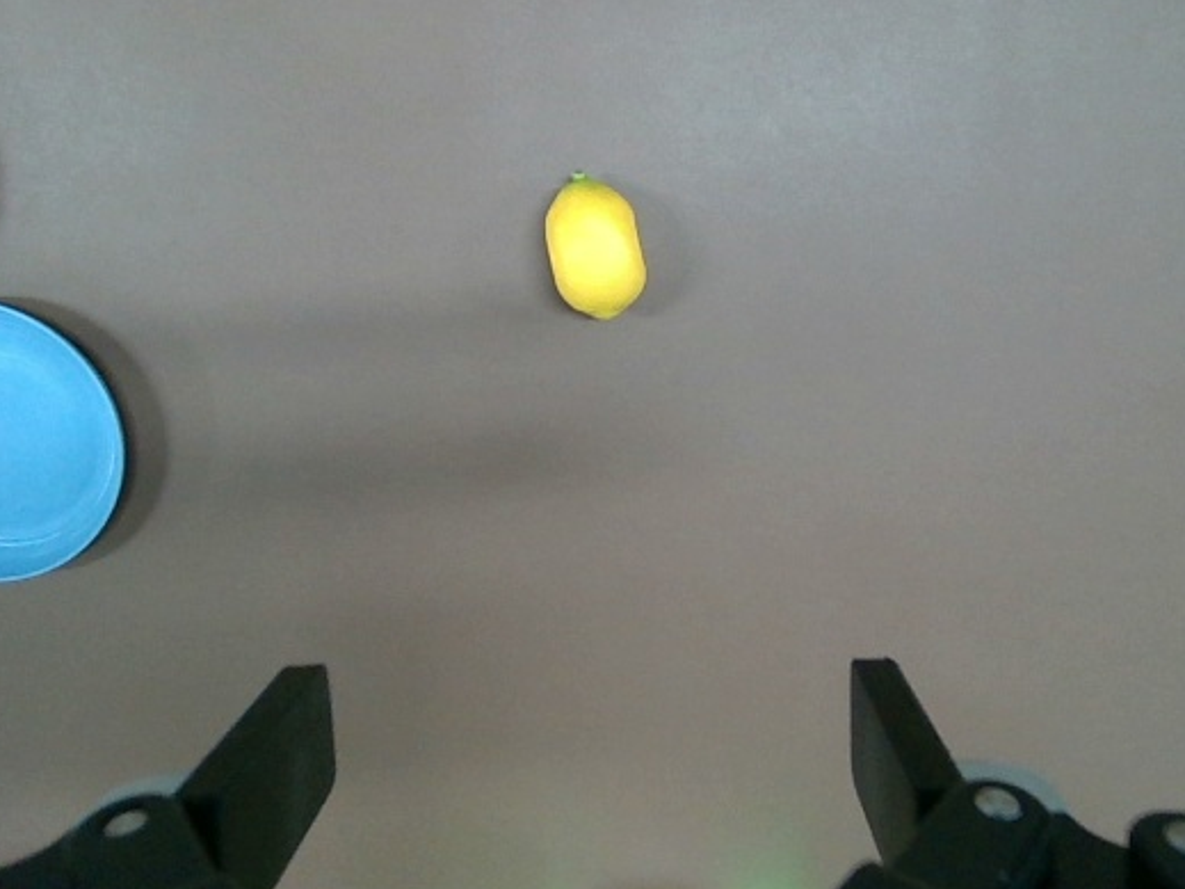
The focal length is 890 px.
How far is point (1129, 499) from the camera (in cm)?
62.3
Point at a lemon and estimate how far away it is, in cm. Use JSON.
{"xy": [592, 243], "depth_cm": 53.0}
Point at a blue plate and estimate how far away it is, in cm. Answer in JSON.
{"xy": [19, 433], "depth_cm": 60.1}
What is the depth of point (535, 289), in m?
0.596
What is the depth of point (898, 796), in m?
0.120
